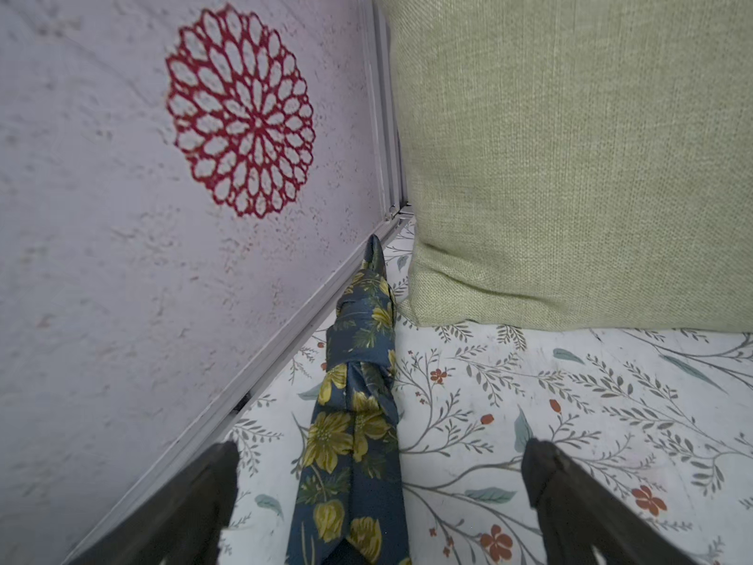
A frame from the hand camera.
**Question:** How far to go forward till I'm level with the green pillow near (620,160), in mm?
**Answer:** ~119 millimeters

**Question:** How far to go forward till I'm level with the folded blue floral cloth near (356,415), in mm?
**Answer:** ~100 millimeters

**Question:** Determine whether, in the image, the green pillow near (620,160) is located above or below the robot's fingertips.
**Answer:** above

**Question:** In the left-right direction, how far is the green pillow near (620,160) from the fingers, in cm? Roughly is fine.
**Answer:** 13 centimeters right

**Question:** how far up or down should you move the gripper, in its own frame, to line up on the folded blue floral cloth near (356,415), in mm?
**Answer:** 97 millimeters down

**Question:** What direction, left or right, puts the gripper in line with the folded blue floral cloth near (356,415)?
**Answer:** left

